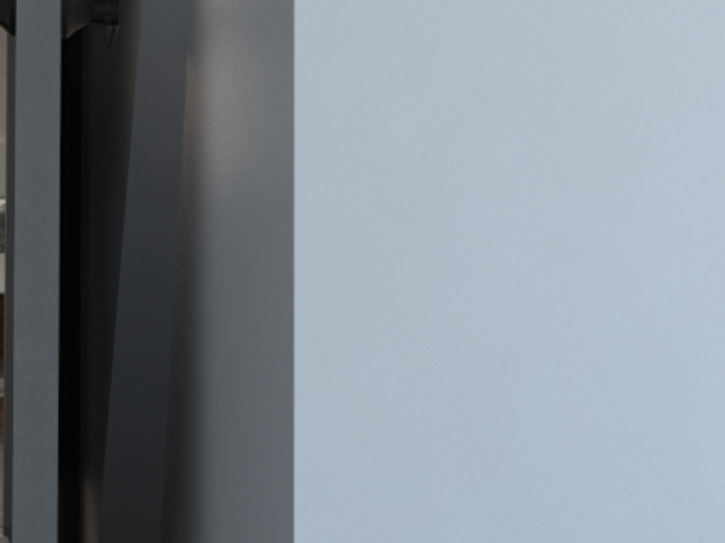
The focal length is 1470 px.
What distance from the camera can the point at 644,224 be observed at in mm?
993

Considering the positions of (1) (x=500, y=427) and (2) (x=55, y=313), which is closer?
(1) (x=500, y=427)

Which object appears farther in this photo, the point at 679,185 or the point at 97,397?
the point at 97,397

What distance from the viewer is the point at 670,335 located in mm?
996

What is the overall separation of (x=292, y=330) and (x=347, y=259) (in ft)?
0.19

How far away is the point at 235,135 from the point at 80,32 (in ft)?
4.03

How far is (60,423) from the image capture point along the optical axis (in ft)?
7.88

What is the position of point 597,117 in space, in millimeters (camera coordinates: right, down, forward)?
(159, -105, 987)

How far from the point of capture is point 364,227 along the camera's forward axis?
95cm

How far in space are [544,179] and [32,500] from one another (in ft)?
2.37

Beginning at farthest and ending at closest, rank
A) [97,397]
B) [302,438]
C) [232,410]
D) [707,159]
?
[97,397], [232,410], [707,159], [302,438]

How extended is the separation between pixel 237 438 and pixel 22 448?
33cm

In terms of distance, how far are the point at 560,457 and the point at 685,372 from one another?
0.11 meters

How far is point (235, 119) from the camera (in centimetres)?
126

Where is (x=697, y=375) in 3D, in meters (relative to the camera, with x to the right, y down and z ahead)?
(0.23, 0.07, 1.00)

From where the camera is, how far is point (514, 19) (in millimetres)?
974

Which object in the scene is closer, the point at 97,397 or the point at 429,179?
the point at 429,179

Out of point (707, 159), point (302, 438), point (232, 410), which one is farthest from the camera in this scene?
point (232, 410)

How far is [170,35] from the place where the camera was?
5.70 ft

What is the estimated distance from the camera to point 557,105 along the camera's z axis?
980 mm

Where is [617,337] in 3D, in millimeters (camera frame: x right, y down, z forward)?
(172, 45, 987)

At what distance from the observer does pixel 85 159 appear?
2.39 meters

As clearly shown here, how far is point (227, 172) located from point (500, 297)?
43 centimetres
